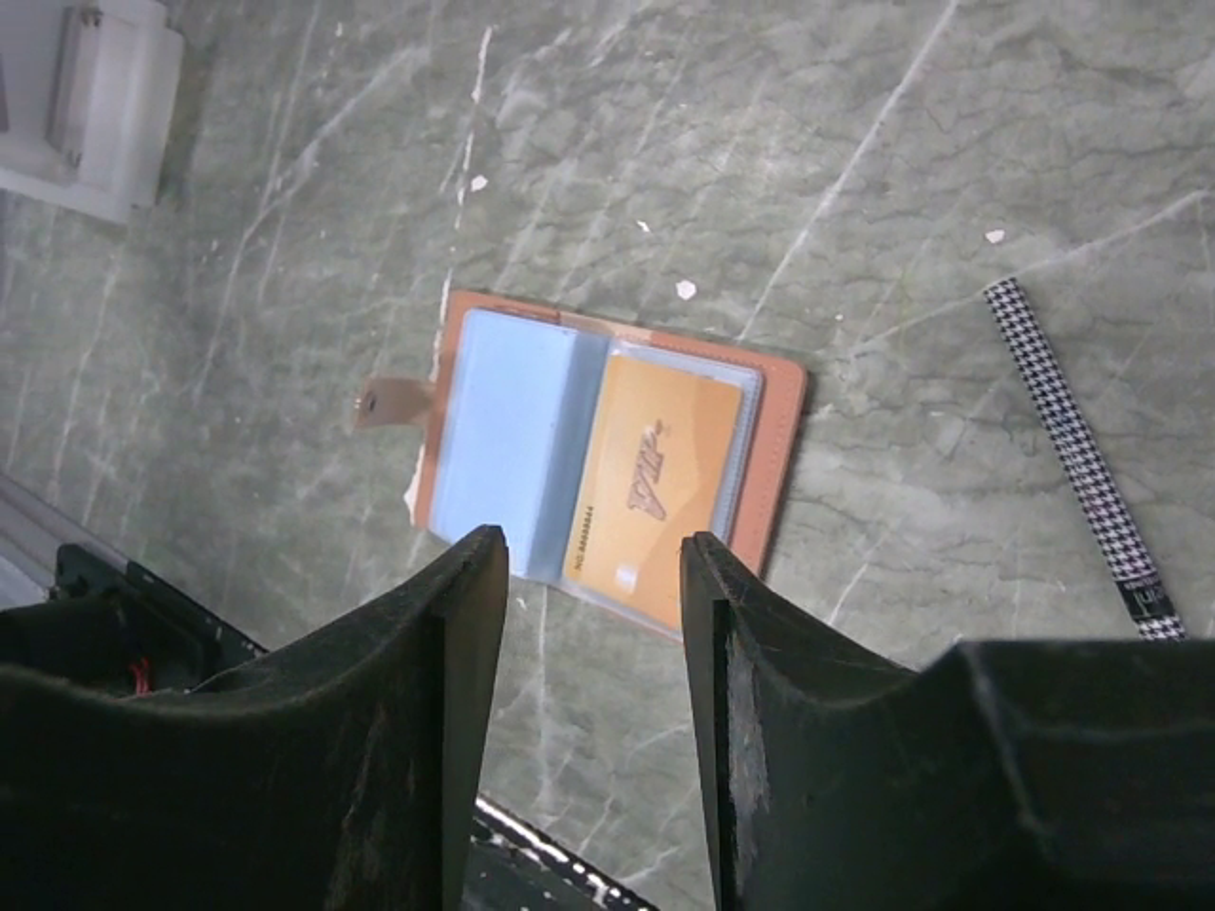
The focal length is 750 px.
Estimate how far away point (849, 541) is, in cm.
23.2
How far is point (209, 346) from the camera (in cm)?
42.8
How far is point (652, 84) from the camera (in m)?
0.27
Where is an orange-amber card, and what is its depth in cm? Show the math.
Location: (665, 418)
Endpoints: (619, 602), (677, 370)
Size in pixels = √((677 - 619)² + (602 - 370)²) = 239 px
Actual size ≈ 8.5 cm
Distance from the camera = focal length · actual size / size in pixels = 750 · 8.5 / 239 = 26.7 cm
